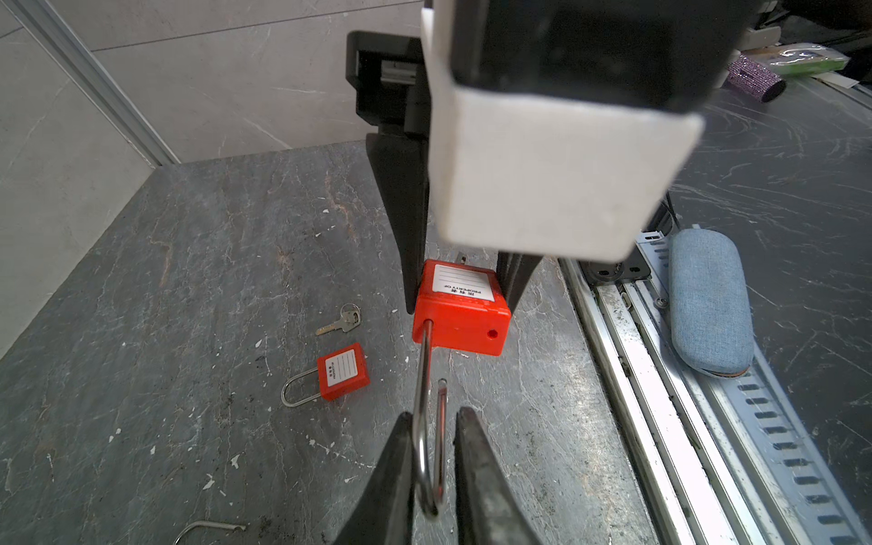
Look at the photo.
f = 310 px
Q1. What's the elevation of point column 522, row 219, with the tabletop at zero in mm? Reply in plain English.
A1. Its height is 281 mm.

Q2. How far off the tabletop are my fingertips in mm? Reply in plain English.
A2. I'd estimate 209 mm.

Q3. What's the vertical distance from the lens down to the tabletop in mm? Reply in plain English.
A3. The camera is at 313 mm.

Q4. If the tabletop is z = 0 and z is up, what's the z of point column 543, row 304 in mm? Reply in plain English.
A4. Its height is 0 mm.

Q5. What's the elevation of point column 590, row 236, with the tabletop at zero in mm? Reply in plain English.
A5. It's 278 mm up.

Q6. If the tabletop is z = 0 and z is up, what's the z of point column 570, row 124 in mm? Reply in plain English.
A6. Its height is 293 mm.

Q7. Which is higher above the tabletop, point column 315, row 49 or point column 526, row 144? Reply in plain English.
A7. Point column 526, row 144 is higher.

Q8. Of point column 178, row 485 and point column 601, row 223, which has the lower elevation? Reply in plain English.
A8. It's point column 178, row 485.

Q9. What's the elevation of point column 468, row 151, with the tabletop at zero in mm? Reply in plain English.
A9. It's 291 mm up.

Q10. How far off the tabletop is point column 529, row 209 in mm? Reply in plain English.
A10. Its height is 283 mm.

